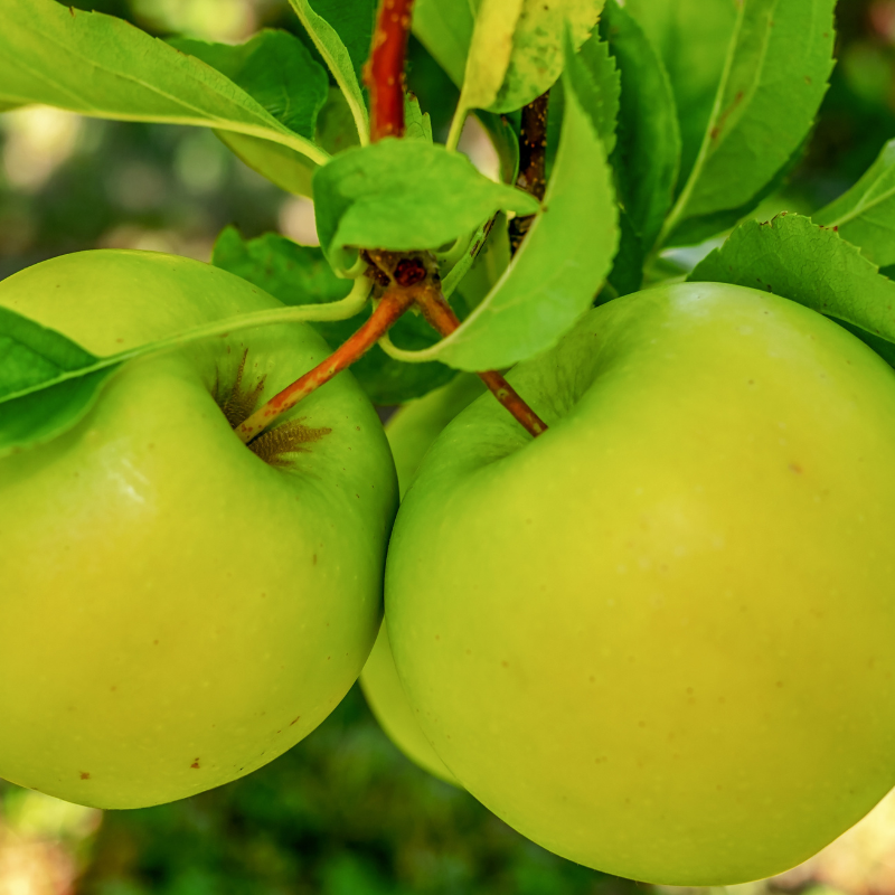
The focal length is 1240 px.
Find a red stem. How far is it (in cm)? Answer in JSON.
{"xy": [331, 363], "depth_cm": 17.9}
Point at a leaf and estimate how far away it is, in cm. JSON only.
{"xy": [548, 257], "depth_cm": 15.6}
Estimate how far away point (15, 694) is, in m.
0.17
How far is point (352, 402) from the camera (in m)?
0.20
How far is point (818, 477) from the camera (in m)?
0.17
